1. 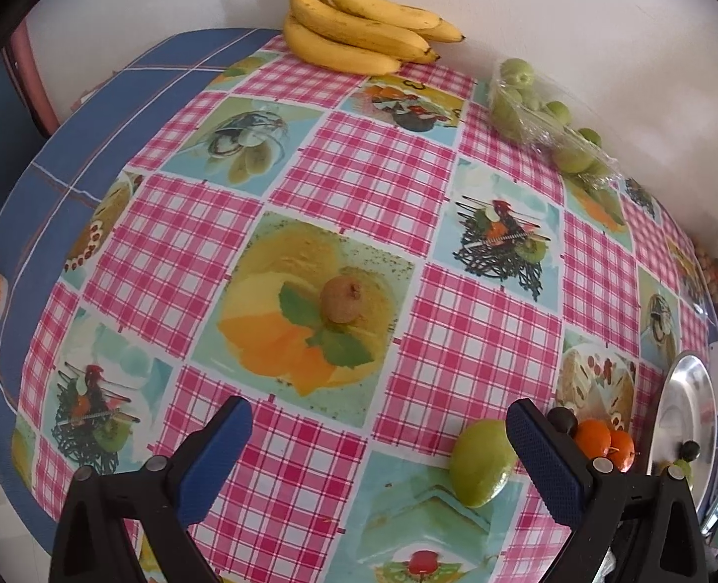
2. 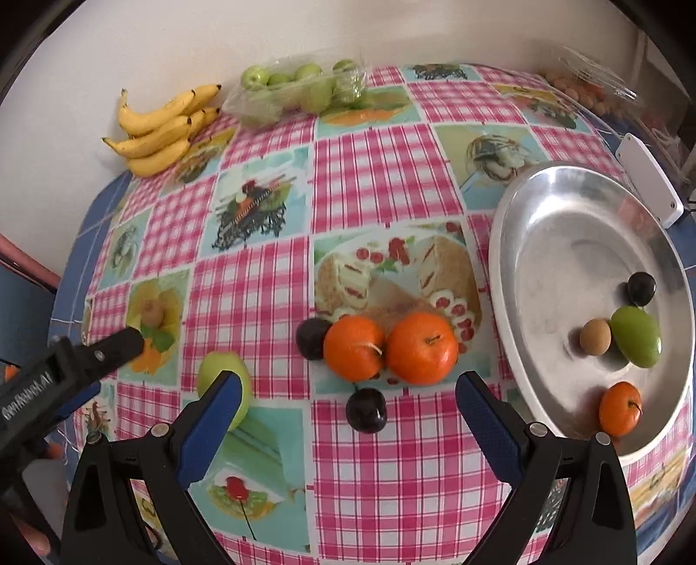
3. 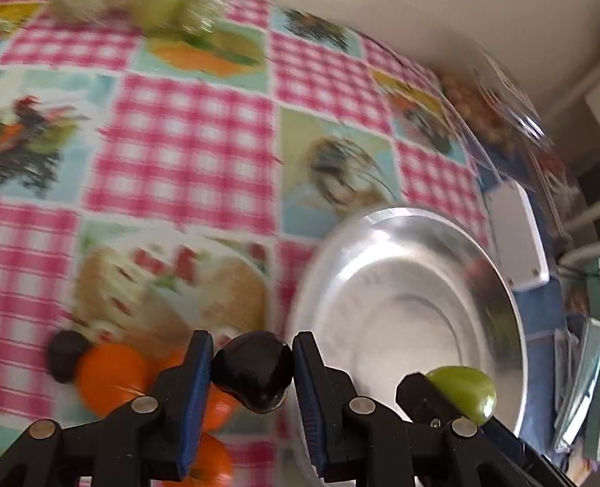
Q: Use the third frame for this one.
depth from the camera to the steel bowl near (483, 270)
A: About 26.3 centimetres.
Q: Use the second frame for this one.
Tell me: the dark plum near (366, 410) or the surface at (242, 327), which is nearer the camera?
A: The dark plum near (366, 410).
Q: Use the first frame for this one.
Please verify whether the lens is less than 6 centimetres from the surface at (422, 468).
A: No.
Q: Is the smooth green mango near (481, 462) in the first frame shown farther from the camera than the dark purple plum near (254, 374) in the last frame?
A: Yes.
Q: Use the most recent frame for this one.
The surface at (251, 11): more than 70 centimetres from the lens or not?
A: No.
